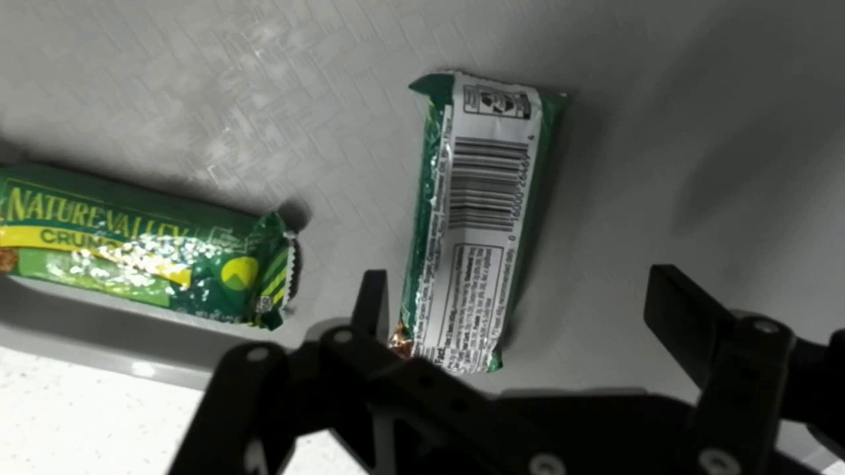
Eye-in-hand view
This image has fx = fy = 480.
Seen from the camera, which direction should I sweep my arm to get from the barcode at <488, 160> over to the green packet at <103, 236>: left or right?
left
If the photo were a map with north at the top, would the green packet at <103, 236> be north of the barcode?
no
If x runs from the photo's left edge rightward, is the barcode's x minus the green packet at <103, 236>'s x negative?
no
